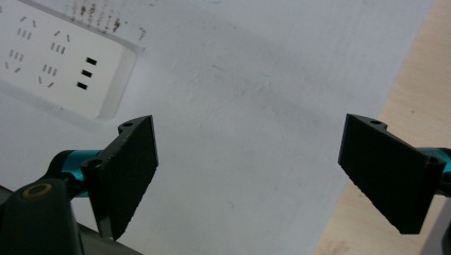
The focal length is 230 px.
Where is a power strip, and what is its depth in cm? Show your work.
Location: (68, 65)
Edge pixels: (39, 97), (71, 23)
Size in the image = √((71 - 39)² + (97 - 23)²) = 81 px
Physical size ≈ 8.8 cm
Distance from the camera = focal length · physical size / size in the image = 230 · 8.8 / 81 = 25.0 cm
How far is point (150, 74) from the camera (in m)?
0.268
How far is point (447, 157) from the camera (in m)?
0.076
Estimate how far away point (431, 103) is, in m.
0.252
